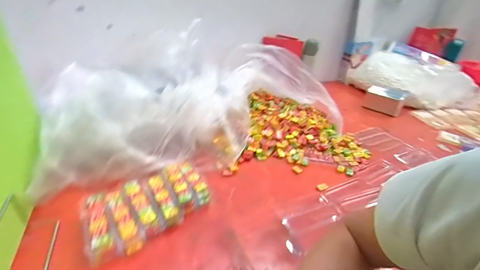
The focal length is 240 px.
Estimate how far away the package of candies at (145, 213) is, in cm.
49.5
